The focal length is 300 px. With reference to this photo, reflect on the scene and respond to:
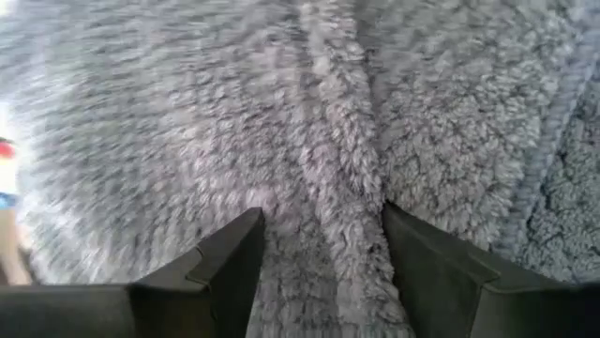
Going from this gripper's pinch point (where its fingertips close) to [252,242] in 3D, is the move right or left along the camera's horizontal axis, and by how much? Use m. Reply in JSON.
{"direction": "left", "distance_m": 0.024}

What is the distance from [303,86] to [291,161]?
0.091 feet

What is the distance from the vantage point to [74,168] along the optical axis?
4.82 inches

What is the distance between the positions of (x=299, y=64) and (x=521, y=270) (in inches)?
3.56

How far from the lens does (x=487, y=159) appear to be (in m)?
0.10

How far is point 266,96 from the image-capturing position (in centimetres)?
11.3

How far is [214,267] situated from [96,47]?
0.400 feet

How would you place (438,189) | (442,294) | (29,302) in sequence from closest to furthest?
(29,302)
(442,294)
(438,189)

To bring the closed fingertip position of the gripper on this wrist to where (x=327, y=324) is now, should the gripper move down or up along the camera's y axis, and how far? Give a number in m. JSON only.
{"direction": "down", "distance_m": 0.034}

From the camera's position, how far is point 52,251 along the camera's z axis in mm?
119

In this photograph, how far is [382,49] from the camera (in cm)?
11.1

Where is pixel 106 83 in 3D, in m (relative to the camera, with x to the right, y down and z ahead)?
(-0.081, -0.037, 0.127)

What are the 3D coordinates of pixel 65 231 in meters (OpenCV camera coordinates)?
(-0.093, 0.024, 0.119)

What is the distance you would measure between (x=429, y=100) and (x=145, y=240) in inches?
4.51

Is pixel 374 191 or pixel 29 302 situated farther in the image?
pixel 374 191

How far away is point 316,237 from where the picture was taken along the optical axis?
0.10 meters

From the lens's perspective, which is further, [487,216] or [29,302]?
[487,216]

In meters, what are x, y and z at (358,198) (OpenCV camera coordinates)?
(0.020, 0.009, 0.102)

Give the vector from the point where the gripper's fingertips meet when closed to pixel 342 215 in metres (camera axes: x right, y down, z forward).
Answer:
(0.004, -0.003, -0.007)

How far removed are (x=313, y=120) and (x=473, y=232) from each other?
63 millimetres

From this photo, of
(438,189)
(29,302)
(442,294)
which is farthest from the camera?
(438,189)

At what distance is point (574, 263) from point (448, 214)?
0.04 meters

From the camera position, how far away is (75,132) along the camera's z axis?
0.12m

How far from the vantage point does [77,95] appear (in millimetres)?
128

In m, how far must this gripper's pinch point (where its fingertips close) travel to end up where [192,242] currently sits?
0.05

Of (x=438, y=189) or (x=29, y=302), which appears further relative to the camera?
(x=438, y=189)

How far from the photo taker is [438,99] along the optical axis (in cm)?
10.5
